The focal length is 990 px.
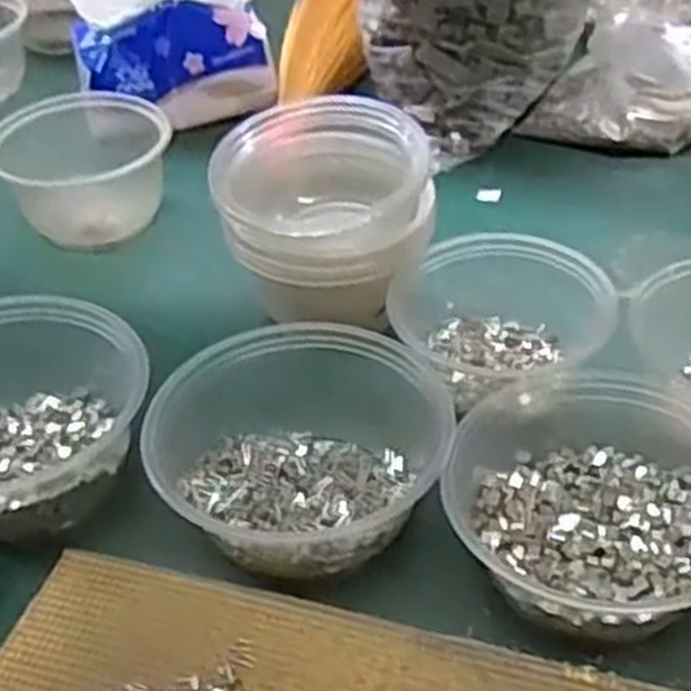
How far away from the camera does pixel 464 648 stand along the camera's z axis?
1.328 ft

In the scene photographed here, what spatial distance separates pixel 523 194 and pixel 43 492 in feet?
1.278

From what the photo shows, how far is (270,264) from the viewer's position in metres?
0.534

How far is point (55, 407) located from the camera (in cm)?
52.1

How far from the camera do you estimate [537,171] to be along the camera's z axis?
2.318ft

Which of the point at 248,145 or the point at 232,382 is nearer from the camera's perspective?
the point at 232,382

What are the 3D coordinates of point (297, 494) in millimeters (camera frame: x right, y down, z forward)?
(-22, 69, 457)

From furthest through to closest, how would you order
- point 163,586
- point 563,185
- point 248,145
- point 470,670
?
point 563,185, point 248,145, point 163,586, point 470,670

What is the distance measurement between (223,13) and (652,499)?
491 mm

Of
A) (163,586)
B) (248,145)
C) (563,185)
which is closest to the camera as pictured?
(163,586)

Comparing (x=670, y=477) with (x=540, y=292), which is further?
(x=540, y=292)

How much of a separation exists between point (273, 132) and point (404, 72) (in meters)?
0.199

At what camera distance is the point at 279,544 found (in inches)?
16.56

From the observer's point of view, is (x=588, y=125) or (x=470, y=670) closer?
(x=470, y=670)

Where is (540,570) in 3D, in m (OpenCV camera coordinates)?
(0.082, 0.094, 0.406)

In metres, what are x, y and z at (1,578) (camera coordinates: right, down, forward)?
(-0.156, 0.106, 0.449)

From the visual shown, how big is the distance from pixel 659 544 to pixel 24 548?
289 millimetres

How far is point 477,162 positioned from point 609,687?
42.1cm

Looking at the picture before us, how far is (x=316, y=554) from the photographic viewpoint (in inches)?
16.61

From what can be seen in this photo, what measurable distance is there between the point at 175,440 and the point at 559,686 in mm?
209

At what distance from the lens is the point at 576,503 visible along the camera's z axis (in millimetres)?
438

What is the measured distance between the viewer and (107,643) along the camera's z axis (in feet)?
1.379

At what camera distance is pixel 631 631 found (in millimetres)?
389
